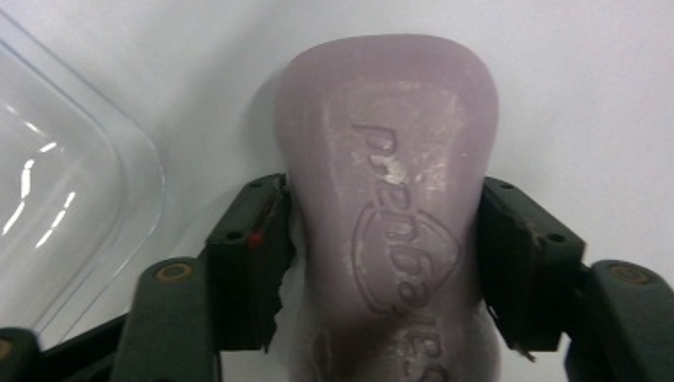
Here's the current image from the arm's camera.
> Is pixel (528, 211) further away from the camera than pixel (62, 246)? (yes/no)
No
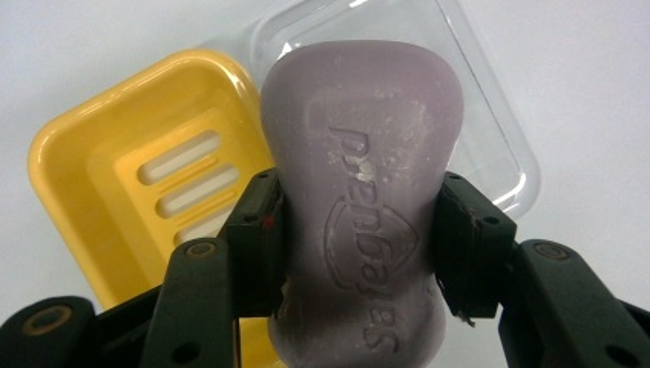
> Is pixel (413, 134) further away from the camera than pixel (552, 198)? (yes/no)
No
